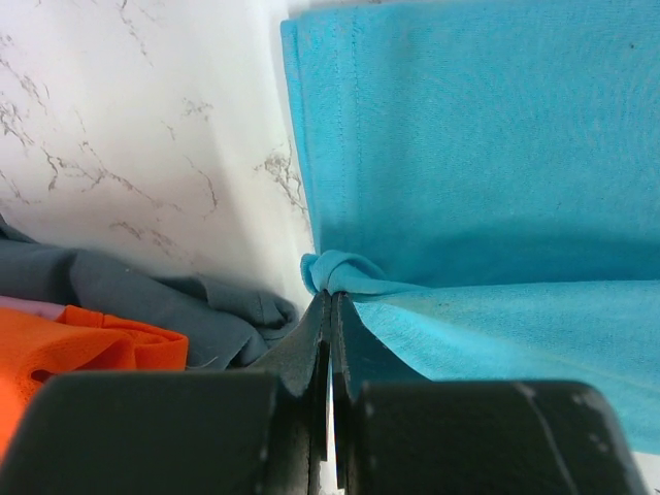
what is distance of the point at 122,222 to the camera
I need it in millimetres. 212
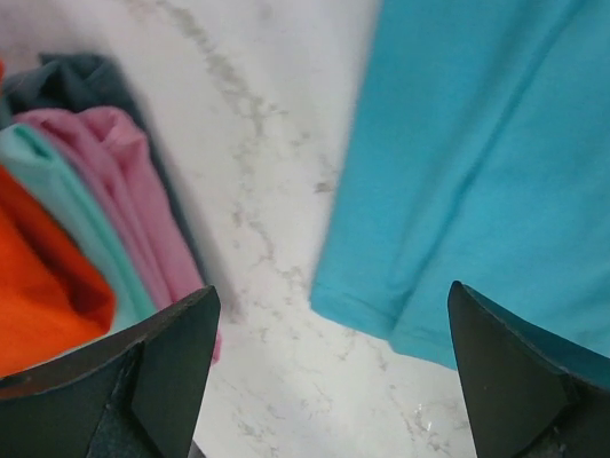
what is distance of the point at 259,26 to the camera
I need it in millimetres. 235
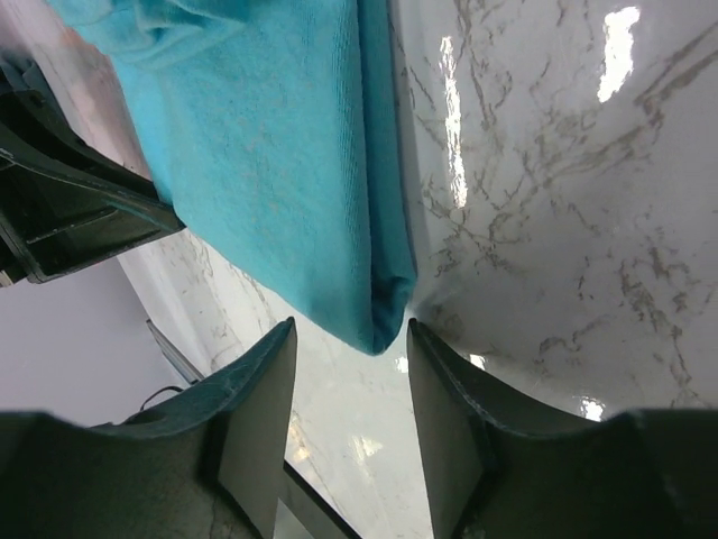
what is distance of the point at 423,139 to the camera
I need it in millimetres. 108
